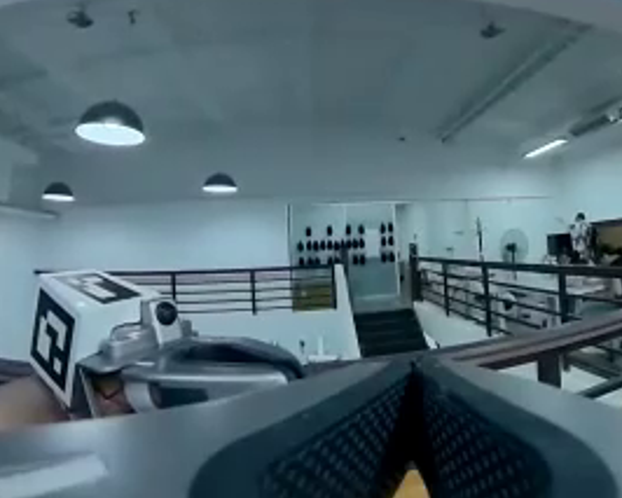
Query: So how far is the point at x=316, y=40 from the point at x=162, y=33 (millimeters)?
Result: 1721 millimeters
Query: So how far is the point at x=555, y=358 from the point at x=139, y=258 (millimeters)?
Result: 6884 millimeters
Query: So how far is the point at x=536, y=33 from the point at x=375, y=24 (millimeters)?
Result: 1910 millimeters
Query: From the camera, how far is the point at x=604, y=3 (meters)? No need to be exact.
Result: 0.84 meters
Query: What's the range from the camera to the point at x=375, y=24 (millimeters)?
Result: 3298 millimeters
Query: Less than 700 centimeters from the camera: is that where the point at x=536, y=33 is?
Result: yes
